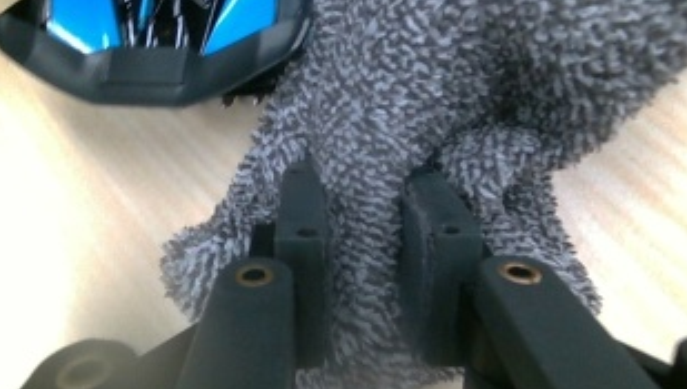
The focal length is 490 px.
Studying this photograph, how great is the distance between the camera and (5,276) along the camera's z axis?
4.69 inches

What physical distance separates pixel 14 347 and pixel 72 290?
1.9 cm

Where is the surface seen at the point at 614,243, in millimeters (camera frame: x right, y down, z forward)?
(63, 11, 118)

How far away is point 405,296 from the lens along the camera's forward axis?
77mm

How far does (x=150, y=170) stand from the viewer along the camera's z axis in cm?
12.4

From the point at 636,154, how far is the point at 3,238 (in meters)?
0.162

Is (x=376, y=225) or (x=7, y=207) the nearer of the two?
(x=376, y=225)

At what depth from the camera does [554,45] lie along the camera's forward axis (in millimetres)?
71

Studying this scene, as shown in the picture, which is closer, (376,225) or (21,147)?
(376,225)

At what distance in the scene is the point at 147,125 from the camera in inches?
4.95

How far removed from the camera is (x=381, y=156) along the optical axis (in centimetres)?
7.8

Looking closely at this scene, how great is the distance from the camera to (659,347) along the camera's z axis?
0.113 meters

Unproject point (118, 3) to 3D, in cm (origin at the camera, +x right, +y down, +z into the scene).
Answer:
(-5.0, -4.2, 10.2)

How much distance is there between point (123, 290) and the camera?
0.118 metres

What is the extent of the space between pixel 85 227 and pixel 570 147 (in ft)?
0.369

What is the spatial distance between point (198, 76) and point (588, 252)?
0.096 meters
